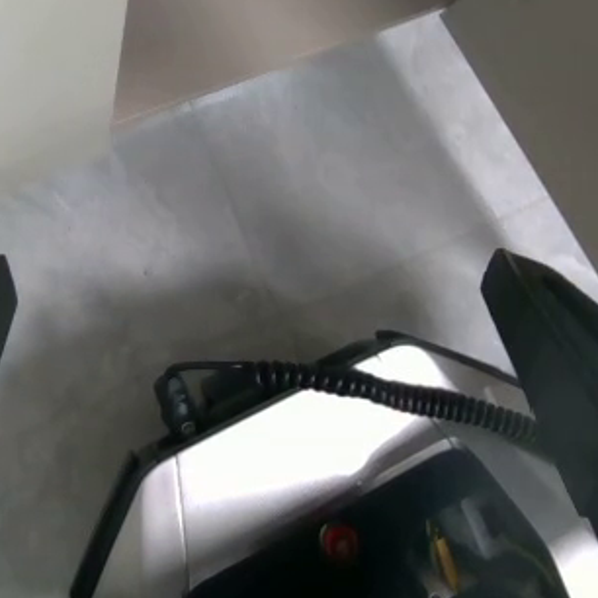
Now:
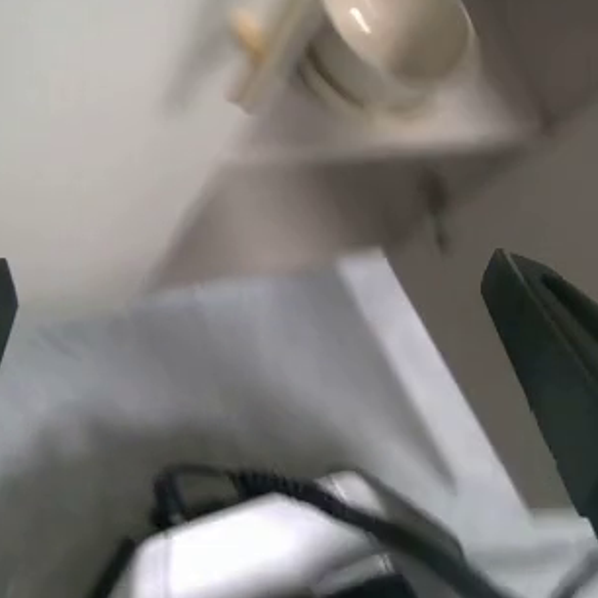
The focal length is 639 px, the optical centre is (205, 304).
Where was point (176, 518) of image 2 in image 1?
[186, 429]
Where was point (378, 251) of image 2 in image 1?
[433, 14]
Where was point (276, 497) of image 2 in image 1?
[307, 387]
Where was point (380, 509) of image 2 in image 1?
[439, 379]
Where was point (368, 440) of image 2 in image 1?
[426, 258]
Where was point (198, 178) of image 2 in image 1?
out of view
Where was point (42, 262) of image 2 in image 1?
out of view
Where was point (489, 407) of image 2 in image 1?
[585, 206]
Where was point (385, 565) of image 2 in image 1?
[451, 441]
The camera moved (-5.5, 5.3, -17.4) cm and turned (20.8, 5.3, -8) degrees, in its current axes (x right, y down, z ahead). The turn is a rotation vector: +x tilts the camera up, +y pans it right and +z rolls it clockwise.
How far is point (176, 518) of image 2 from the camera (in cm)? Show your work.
Same point in image 1: (186, 429)
Lens distortion: small
Corrected for the turn = (186, 429) rotated by (-20.8, -5.3, 8) degrees = (80, 694)
Disparity in y = 694 − 518 = 176 px
Pixels from centre = 694 − 304 = 390 px
Depth = (focal length × move down − pixels from centre × move ahead) / disparity = (639 × 5.3 − 390 × (-17.4)) / 176 = (3386.7 − (-6786)) / 176 = 10172.7 / 176 = 57.8 cm
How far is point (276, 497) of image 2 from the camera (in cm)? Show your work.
Same point in image 1: (307, 387)
Lens distortion: small
Corrected for the turn = (307, 387) rotated by (-20.8, -5.3, 8) degrees = (224, 655)
Disparity in y = 655 − 497 = 158 px
Pixels from centre = 655 − 304 = 351 px
Depth = (focal length × move down − pixels from centre × move ahead) / disparity = (639 × 5.3 − 351 × (-17.4)) / 158 = (3386.7 − (-6107.4)) / 158 = 9494.1 / 158 = 60.1 cm
